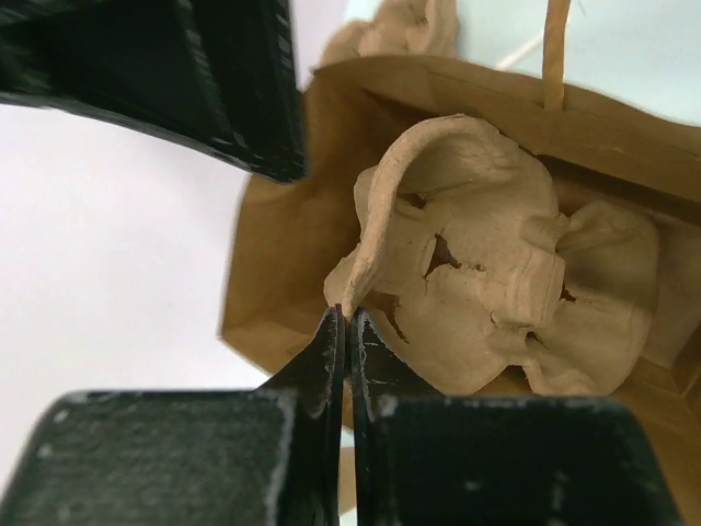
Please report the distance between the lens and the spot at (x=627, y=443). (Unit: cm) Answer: Roughly 3.2 cm.
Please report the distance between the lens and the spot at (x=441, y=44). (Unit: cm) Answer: Roughly 45.9 cm.
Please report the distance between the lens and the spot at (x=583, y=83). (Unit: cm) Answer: Roughly 39.5 cm.
